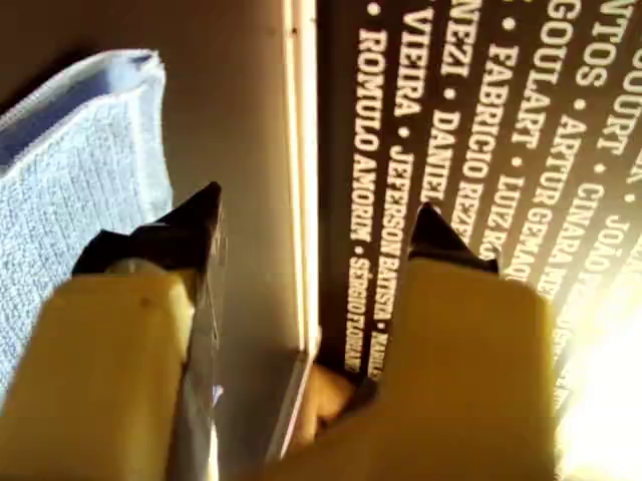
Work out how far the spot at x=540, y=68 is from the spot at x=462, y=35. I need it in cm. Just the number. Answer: 8.5
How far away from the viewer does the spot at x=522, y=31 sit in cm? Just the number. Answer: 50.1
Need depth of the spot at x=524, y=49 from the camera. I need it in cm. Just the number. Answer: 51.2
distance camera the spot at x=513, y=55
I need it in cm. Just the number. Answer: 51.9
